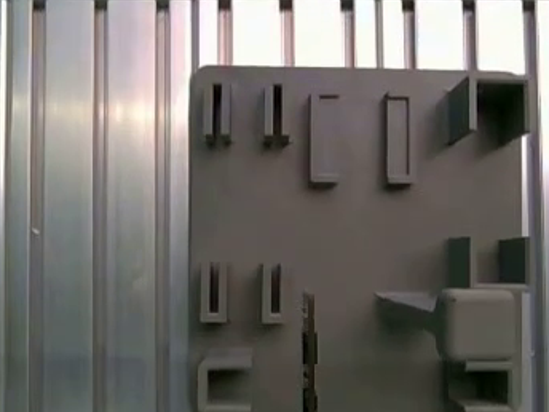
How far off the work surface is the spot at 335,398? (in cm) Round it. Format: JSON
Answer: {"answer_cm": 0}
